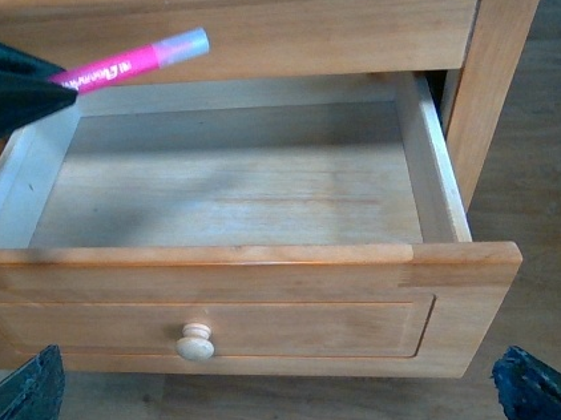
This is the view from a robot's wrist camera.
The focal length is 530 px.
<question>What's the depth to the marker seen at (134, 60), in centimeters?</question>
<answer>28.8 centimeters.</answer>
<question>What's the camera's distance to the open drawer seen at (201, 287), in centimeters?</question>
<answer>30.9 centimeters.</answer>
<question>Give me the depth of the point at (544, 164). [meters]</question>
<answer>0.890 meters.</answer>
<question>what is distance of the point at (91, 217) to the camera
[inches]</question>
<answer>18.5 inches.</answer>
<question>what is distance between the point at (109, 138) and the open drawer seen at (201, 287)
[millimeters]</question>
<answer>293 millimeters.</answer>
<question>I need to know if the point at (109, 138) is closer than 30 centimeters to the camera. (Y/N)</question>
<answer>N.</answer>
